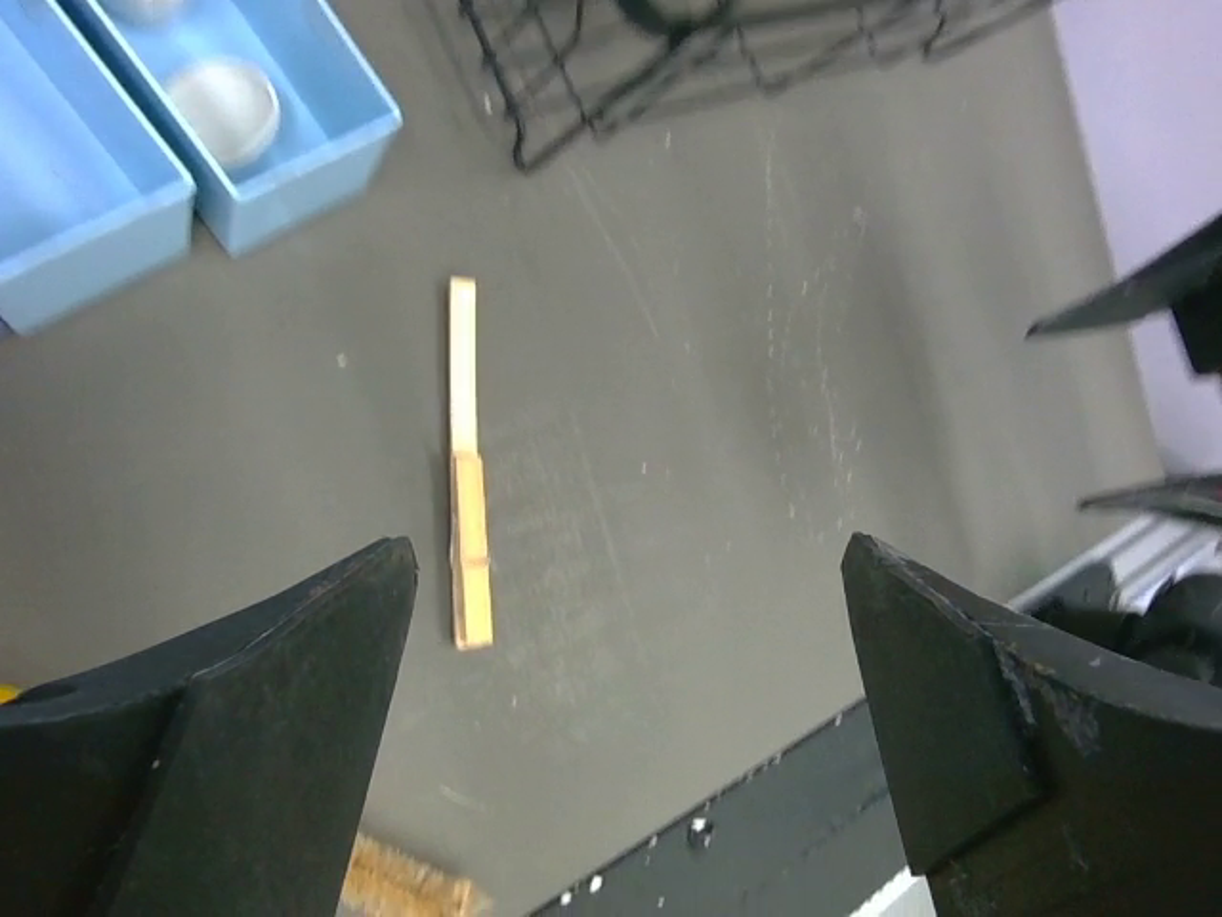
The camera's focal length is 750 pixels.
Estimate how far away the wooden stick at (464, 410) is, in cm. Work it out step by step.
Real size ≈ 17.8 cm
Edge pixels: (459, 277), (474, 646)
Apparent size = √((474 − 459)² + (646 − 277)²) = 369 px
Depth = focal length × real size / apparent size = 750 × 17.8 / 369 = 36.2 cm
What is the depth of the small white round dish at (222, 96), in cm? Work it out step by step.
Real size ≈ 4.4 cm
Edge pixels: (199, 63), (264, 150)
Apparent size = √((264 − 199)² + (150 − 63)²) = 109 px
Depth = focal length × real size / apparent size = 750 × 4.4 / 109 = 30.3 cm
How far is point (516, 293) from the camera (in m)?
0.390
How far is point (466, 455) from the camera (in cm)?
35.9
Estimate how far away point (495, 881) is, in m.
0.358
